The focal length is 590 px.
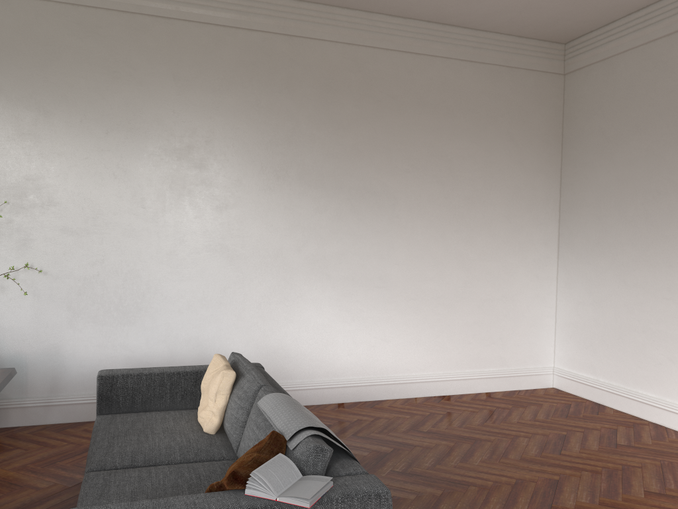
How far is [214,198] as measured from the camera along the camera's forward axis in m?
5.56

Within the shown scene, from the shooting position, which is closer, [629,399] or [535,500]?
[535,500]

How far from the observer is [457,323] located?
21.3ft

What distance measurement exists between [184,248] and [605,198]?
4362 mm

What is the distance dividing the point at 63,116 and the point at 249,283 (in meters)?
2.20

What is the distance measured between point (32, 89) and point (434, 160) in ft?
12.8

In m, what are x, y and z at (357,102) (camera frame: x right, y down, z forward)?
(0.19, -1.68, 5.99)

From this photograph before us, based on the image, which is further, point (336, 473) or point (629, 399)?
point (629, 399)

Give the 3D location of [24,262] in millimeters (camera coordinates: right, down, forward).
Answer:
(-2702, -45, 5049)

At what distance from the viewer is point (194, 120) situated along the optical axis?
5468 millimetres

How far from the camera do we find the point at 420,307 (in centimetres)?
633

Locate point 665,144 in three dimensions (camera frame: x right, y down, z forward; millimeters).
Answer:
(3070, -1156, 5516)

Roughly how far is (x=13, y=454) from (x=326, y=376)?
9.27 ft

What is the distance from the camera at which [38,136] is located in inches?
199

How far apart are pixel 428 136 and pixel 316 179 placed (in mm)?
1339

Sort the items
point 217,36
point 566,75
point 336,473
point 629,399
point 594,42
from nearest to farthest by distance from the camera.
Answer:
1. point 336,473
2. point 217,36
3. point 629,399
4. point 594,42
5. point 566,75

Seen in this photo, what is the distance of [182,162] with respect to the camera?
5.44 m

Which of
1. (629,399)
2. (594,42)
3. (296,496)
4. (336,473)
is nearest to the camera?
(296,496)

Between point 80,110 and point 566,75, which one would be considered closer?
point 80,110

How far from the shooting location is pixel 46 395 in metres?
5.15

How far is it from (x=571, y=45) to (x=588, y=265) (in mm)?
2499

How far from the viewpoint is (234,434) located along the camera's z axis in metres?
3.56

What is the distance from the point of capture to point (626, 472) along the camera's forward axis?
432 centimetres
